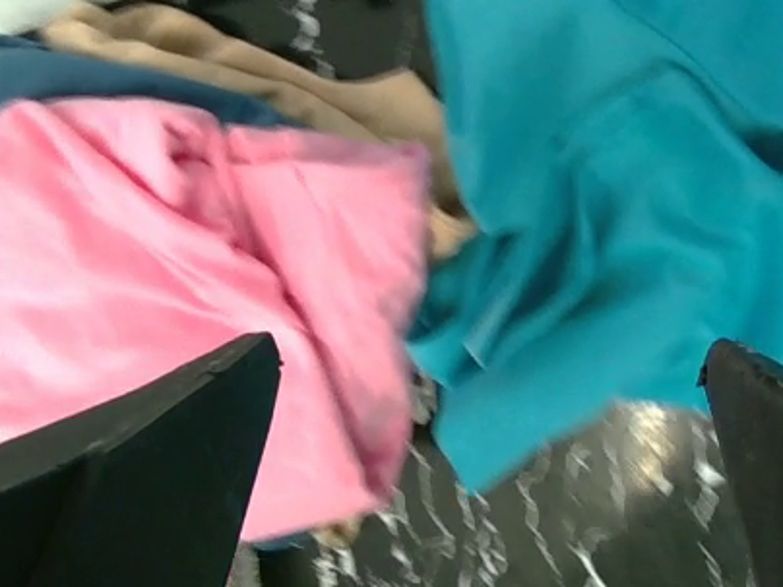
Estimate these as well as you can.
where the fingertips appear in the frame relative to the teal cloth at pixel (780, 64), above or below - Below.
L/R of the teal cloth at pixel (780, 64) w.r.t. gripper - Right.
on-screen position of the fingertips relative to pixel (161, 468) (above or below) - Above.
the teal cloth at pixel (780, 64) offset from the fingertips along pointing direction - 5.3 in.
